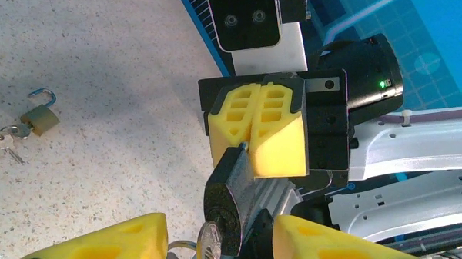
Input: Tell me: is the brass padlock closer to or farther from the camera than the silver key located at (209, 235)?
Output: Farther
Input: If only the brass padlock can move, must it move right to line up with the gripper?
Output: Yes
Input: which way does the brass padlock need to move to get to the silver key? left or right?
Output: Right
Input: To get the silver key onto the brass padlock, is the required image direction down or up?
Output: Up
